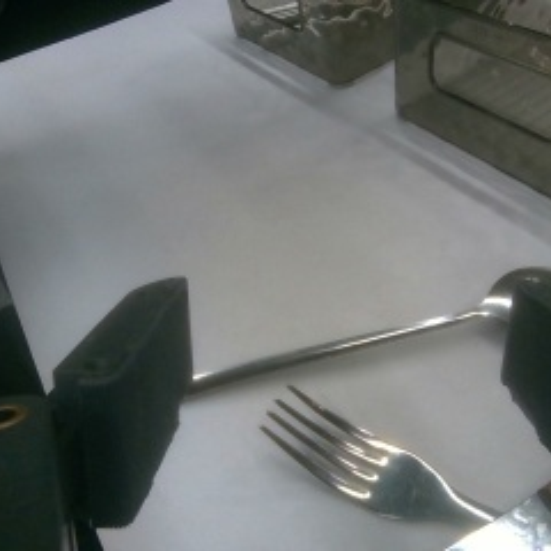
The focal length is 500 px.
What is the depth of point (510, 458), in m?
0.170
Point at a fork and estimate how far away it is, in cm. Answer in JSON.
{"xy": [382, 476], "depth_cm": 17.0}
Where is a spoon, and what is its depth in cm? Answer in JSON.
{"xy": [494, 308], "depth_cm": 20.2}
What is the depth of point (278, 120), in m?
0.332
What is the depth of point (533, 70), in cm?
21.3
